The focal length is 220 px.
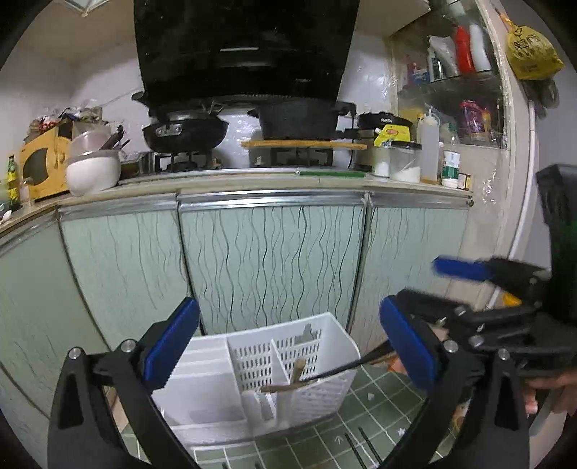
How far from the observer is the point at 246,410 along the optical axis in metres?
0.187

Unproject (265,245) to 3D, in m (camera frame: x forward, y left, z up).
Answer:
(0.522, 0.052, -0.014)

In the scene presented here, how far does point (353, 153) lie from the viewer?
96.1 cm

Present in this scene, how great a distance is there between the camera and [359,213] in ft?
1.718

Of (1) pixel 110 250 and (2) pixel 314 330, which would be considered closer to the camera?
(2) pixel 314 330

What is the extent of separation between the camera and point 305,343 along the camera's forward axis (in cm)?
27.7

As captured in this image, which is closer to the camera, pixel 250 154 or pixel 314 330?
pixel 314 330

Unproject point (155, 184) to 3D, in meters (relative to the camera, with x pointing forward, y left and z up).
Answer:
(0.439, 0.307, 0.126)

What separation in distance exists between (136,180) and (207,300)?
1.259 feet

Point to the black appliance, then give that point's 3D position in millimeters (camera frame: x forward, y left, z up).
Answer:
(384, 120), at (728, -379, 467)

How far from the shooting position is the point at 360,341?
67.6 cm

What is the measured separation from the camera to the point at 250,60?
0.674m

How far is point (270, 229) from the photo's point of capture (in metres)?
0.510

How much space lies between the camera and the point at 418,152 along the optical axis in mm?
553

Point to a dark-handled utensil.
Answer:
(335, 369)

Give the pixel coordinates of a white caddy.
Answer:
(288, 364)

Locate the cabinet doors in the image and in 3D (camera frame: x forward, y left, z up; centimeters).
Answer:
(267,260), at (53.6, 5.1, -5.1)

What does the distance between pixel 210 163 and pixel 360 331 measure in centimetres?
76.2

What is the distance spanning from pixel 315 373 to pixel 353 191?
0.398 meters

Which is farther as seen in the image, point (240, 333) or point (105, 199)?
point (105, 199)

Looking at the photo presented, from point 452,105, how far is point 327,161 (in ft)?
2.050

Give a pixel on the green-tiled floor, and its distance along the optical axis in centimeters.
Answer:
(379, 403), 28.7 centimeters

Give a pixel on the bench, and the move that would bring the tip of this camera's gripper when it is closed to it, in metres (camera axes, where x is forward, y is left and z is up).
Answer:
(252,180), offset (0.338, 0.078, 0.163)
